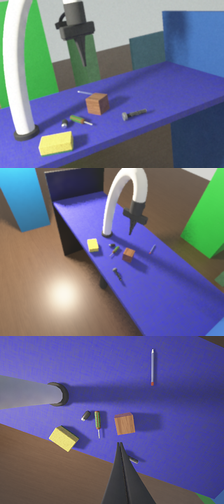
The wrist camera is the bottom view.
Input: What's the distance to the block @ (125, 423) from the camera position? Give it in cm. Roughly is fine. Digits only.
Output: 28
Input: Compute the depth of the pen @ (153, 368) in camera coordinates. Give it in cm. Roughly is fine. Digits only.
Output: 29
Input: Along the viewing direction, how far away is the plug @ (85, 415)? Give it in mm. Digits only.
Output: 325
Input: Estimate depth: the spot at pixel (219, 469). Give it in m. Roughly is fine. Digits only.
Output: 0.38
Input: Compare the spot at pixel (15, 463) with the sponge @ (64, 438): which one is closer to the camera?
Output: sponge @ (64, 438)
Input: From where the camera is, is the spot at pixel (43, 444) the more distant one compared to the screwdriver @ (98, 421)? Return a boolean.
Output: True
